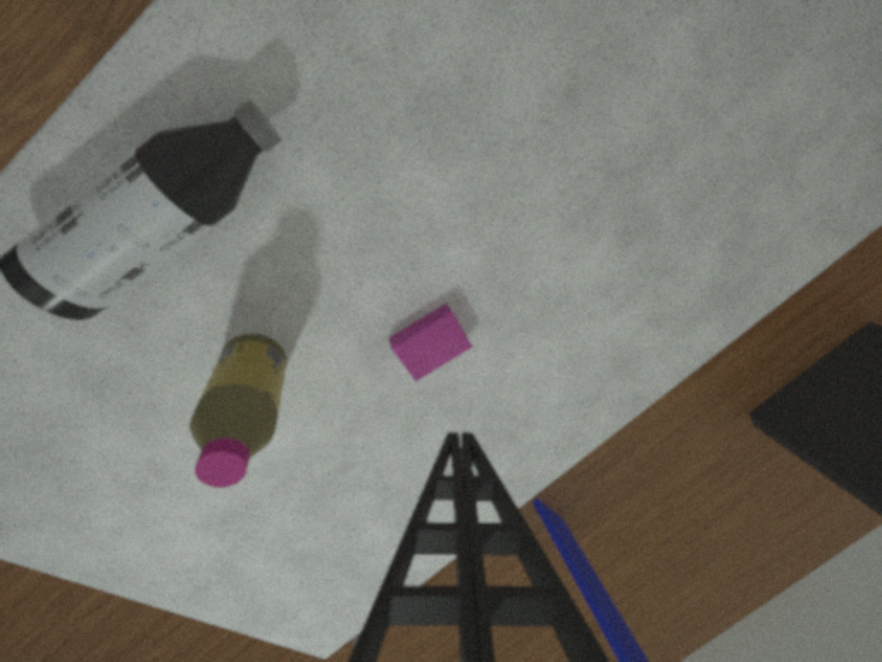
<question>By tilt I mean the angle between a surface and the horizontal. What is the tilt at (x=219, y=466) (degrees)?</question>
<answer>0</answer>
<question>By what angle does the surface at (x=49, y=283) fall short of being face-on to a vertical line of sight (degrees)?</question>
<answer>1</answer>
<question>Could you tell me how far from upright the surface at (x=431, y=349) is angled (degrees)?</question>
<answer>90</answer>
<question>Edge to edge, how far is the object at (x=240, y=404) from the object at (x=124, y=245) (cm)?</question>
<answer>8</answer>
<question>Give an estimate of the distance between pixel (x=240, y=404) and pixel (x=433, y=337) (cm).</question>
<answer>18</answer>
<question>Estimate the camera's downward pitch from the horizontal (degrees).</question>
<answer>60</answer>
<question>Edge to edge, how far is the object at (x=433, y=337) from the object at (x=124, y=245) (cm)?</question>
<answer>17</answer>
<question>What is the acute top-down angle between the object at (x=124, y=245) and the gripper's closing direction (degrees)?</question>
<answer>35</answer>
